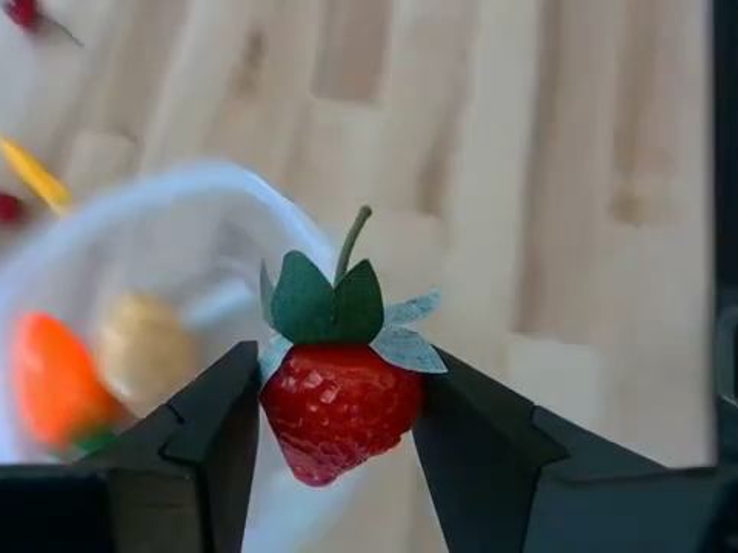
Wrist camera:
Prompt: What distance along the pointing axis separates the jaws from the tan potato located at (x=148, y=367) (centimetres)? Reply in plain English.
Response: Looking down the gripper's axis, the fingertips are behind the tan potato located at (x=148, y=367) by 9.4 centimetres.

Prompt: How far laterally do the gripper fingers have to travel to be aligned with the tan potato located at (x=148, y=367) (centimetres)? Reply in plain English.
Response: Lining my fingers up with the tan potato located at (x=148, y=367) takes a sideways move of 7.6 centimetres left.

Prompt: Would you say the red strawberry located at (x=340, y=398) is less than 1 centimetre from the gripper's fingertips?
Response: No

